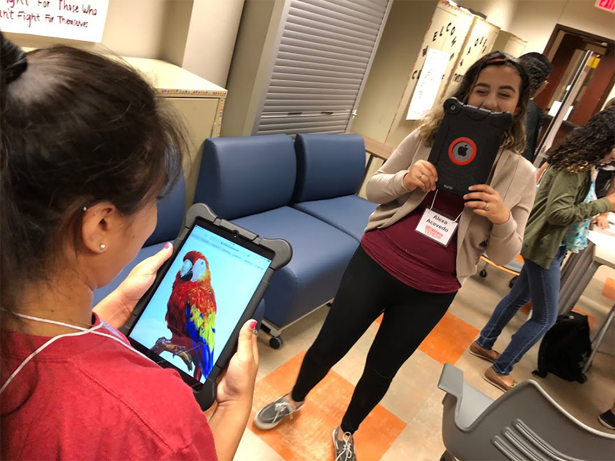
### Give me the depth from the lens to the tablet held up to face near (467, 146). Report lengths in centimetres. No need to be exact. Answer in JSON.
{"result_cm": 160}

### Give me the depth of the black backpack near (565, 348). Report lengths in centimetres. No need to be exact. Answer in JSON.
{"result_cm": 306}

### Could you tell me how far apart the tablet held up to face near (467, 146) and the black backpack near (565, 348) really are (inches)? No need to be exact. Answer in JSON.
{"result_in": 77}

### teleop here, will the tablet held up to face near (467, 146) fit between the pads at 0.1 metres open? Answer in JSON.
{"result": false}

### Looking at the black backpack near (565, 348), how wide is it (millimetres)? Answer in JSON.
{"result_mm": 266}

